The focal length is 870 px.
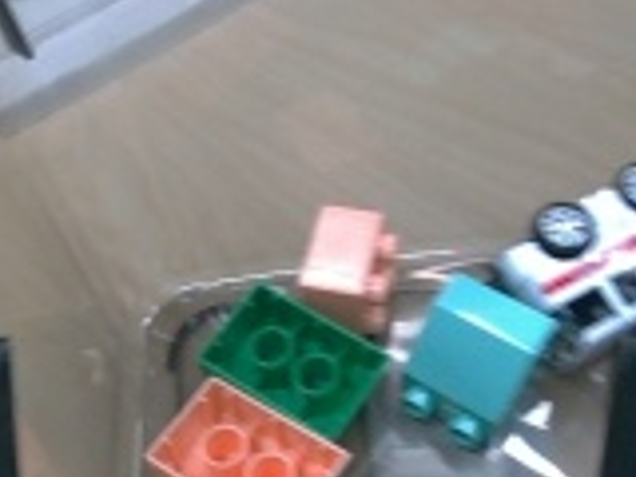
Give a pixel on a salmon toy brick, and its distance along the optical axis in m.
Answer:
[343,260], 0.259 m

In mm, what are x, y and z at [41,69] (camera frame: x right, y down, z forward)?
(-71, -43, 221)

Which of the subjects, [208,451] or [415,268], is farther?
[415,268]

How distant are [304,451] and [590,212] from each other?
10.2cm

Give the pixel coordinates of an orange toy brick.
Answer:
(248,455)

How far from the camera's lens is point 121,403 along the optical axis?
0.899 feet

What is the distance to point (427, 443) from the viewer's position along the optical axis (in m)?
0.257

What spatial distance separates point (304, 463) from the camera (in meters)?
0.233

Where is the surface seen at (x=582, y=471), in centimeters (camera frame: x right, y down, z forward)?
(7.5, 6.7, 25.0)

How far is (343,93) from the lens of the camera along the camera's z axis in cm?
25.9

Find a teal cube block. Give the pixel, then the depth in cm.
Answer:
[478, 351], 24.1 cm

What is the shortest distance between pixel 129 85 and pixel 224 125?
3.4 cm

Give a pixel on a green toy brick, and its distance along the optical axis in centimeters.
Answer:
(292, 351), 25.3 centimeters

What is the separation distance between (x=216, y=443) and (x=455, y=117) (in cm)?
12.1

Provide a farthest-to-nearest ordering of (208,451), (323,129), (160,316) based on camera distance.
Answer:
(160,316)
(323,129)
(208,451)

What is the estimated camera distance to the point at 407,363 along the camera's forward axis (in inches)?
9.90

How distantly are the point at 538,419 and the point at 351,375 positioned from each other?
5.8cm

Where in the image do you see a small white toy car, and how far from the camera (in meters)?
(606, 260), 0.244 meters

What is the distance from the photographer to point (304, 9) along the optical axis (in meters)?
0.234

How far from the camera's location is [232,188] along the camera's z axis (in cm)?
28.4

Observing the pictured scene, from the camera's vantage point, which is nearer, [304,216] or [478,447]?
[478,447]

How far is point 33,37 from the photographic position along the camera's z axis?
0.216 m
